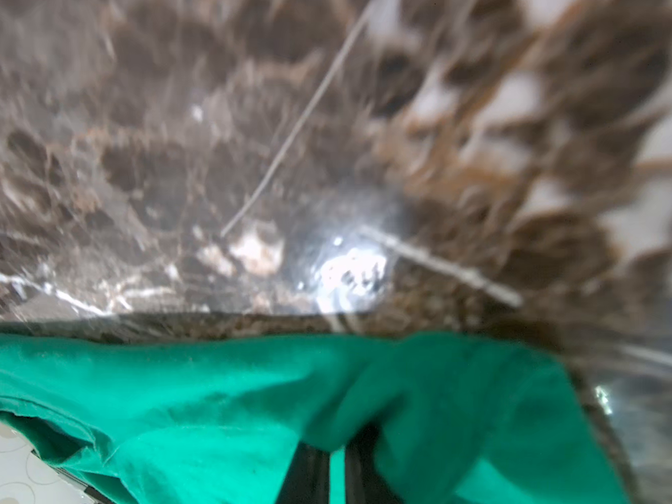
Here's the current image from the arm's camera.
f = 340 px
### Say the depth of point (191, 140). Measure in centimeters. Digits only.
6.7

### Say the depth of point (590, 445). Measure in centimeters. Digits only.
6.7

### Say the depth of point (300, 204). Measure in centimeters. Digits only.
6.5

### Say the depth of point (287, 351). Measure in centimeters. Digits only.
9.1

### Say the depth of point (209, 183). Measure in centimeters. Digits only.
7.1

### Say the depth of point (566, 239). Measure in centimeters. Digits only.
4.9

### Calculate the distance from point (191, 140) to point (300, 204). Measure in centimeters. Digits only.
2.5

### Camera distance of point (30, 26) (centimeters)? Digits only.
6.6

